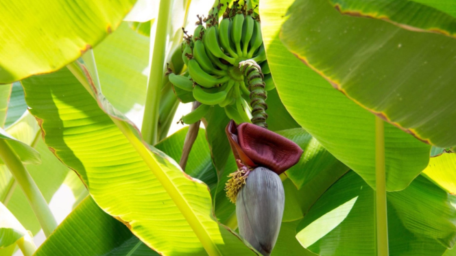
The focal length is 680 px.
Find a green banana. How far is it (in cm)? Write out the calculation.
Pixel: (237, 31)
Edges: (237, 14), (237, 54)
Size in the image = 54 - 14 = 40 px
Physical size ≈ 11.9 cm
Depth = focal length · physical size / size in the image = 680 · 11.9 / 40 = 202.3 cm
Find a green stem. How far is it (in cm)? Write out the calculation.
Pixel: (256, 91)
Edges: (249, 59), (262, 126)
Size in the image = √((262 - 249)² + (126 - 59)²) = 68 px
Physical size ≈ 16.6 cm
Depth = focal length · physical size / size in the image = 680 · 16.6 / 68 = 166.0 cm
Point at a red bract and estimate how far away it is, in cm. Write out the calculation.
Pixel: (262, 147)
Edges: (226, 134), (297, 161)
Size in the image = √((297 - 226)² + (161 - 134)²) = 76 px
Physical size ≈ 17.8 cm
Depth = focal length · physical size / size in the image = 680 · 17.8 / 76 = 159.3 cm
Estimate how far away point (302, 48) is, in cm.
152.2
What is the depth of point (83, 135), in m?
1.807
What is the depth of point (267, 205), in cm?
151.2
